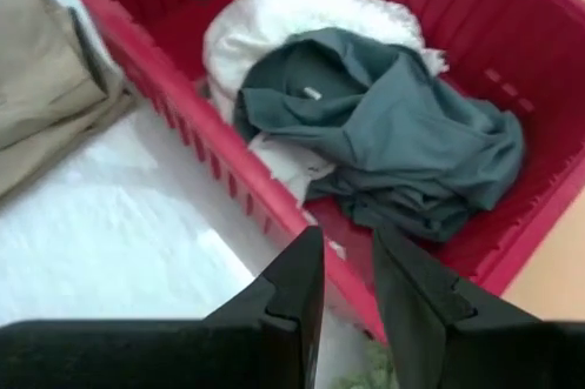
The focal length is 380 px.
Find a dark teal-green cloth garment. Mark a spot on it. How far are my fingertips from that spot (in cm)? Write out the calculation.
Where the fingertips would meet: pixel (346, 243), depth ≈ 10.9 cm
Dark teal-green cloth garment: pixel (340, 94), depth ≈ 47.9 cm
Forward = object depth - fingertip depth = 47.9 - 10.9 = 37.0 cm
Right of the fingertips ≈ 2.9 cm
Down from the fingertips ≈ -12.5 cm
Distance = √(forward² + right² + down²) = √(37.0² + 2.9² + (-12.5)²) = 39.2 cm
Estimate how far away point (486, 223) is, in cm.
40.0
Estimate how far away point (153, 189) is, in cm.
49.7
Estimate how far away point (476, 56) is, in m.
0.56
